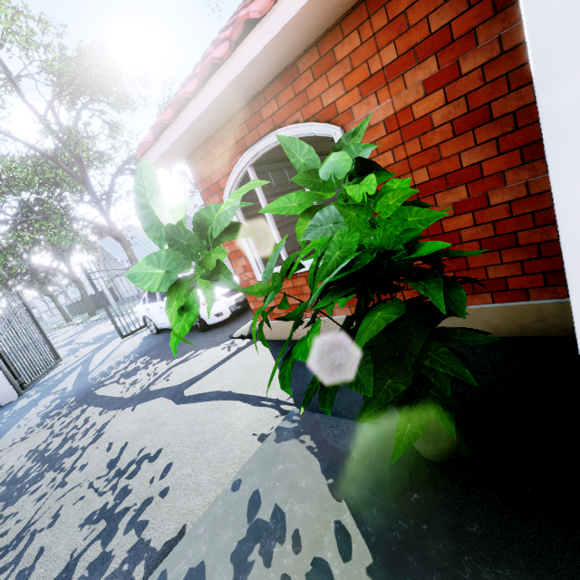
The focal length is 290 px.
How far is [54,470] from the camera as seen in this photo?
3529 mm

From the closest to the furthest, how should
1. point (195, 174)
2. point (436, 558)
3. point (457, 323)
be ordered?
point (436, 558) < point (457, 323) < point (195, 174)

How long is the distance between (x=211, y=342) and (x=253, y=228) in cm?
262

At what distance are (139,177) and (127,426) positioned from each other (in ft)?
13.0

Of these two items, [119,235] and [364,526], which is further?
[119,235]

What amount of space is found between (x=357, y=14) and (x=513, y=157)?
1708 mm

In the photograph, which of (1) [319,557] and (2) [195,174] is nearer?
(1) [319,557]

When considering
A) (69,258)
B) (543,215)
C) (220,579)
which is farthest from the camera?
(69,258)

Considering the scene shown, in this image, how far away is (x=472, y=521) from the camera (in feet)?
3.86

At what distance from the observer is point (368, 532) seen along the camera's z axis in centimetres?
128

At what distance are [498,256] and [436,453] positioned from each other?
1.87 meters

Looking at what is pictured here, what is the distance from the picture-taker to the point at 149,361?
21.4 feet

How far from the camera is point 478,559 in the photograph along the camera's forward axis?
106 centimetres

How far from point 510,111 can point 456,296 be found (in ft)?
6.39

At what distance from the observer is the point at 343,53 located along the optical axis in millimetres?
2557

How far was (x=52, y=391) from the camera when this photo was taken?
7.20 meters

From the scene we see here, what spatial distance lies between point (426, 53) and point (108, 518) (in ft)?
15.0

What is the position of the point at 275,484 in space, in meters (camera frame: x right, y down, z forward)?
(-0.10, 1.31, 1.96)

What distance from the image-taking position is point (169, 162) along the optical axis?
14.0 feet

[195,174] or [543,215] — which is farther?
[195,174]

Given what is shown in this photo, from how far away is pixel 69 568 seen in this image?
6.97 feet

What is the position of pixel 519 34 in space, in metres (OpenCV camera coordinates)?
(1.52, -1.68, 1.91)

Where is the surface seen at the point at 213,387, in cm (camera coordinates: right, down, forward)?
(-107, 136, 404)
